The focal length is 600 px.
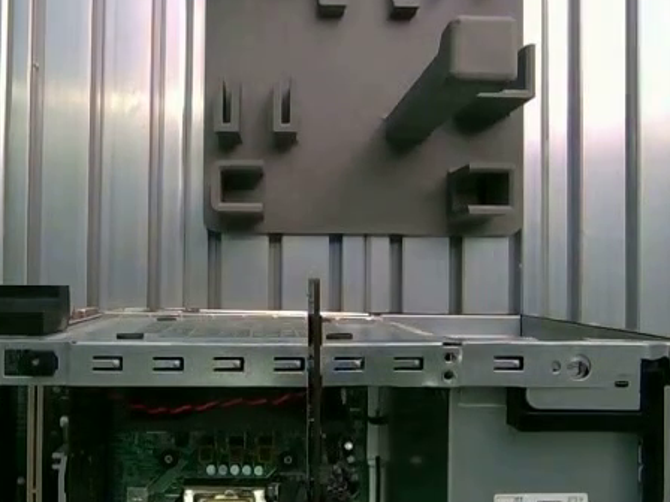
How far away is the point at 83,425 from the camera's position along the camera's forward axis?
30.2cm

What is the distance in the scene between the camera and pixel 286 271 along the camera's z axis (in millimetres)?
384

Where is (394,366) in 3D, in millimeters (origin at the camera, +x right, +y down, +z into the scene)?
(21, 43, 220)

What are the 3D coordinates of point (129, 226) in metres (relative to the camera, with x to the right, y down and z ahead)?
(-0.133, -0.016, 0.373)

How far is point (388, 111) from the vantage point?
391 millimetres

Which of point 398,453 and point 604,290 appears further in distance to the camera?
point 604,290

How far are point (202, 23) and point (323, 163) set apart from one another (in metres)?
0.12

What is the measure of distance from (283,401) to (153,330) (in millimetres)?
140

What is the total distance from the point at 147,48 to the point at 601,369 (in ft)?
1.05

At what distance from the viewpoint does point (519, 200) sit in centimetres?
39.8

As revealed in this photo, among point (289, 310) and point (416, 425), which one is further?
point (289, 310)

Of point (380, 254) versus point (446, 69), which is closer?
point (446, 69)

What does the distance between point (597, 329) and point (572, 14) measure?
0.23 meters

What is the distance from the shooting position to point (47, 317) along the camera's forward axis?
22.6 centimetres

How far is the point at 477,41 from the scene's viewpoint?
25.6 cm

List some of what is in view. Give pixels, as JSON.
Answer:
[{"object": "ram", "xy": [311, 353]}]

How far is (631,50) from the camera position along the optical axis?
16.48 inches

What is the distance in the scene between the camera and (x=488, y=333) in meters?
0.38
